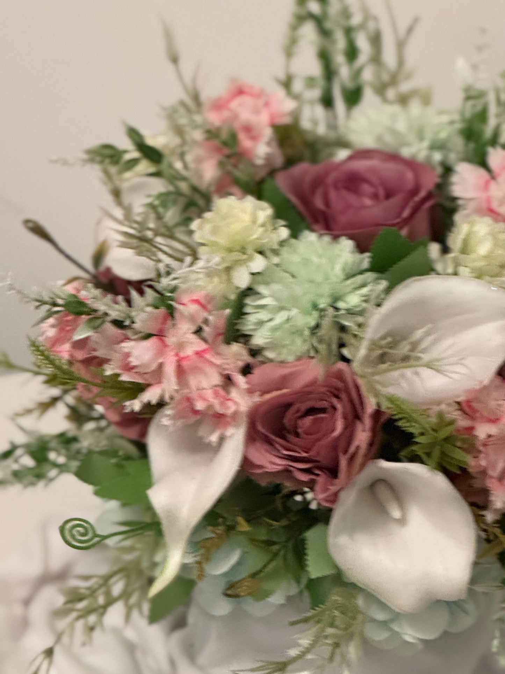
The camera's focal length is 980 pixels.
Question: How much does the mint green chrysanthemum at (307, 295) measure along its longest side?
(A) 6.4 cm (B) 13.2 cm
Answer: (A) 6.4 cm

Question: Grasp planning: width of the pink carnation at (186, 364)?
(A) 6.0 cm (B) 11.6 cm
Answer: (A) 6.0 cm

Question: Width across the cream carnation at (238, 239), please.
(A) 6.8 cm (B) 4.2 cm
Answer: (B) 4.2 cm

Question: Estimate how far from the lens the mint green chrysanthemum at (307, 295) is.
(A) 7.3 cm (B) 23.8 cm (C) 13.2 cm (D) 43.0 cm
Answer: (D) 43.0 cm

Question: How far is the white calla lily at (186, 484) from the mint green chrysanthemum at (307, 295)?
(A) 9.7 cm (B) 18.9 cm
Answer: (A) 9.7 cm

